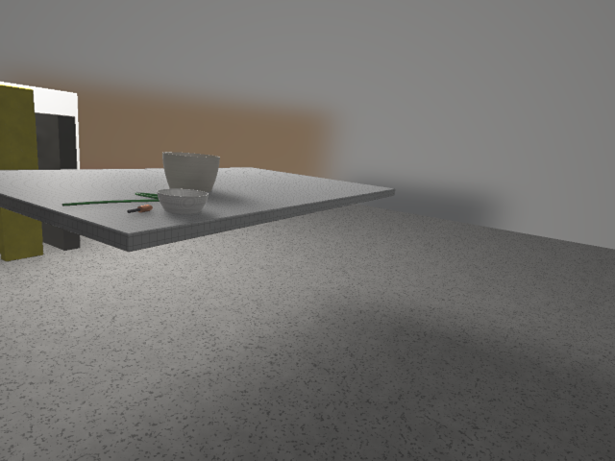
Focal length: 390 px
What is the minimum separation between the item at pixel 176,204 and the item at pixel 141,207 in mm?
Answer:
17 mm
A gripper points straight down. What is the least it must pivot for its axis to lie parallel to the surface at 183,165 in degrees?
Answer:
7 degrees
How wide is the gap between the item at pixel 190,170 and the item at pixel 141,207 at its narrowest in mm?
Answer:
262 mm
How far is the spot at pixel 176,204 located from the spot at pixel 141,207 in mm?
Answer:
63 mm
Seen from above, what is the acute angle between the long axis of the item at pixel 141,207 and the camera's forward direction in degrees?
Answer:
17 degrees
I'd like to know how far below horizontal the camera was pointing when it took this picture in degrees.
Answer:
13 degrees
